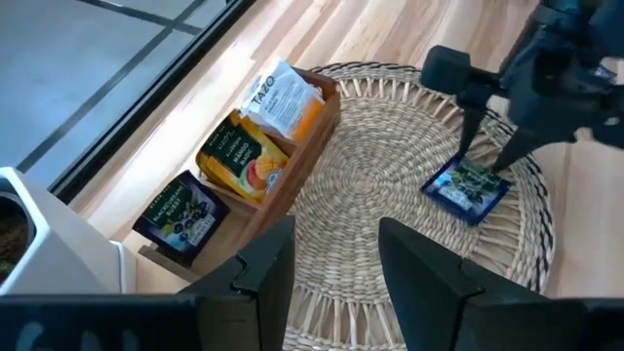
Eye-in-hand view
sideways alignment to the dark tea sachet at (464, 188) - Right by 14.1 cm.
lateral correction for the brown wooden compartment box at (235, 225) - Left by 8.8 cm.
depth to the brown wooden compartment box at (235, 225) - 30.8 cm.
the dark tea sachet at (464, 188) distance along gripper axis - 19.9 cm.
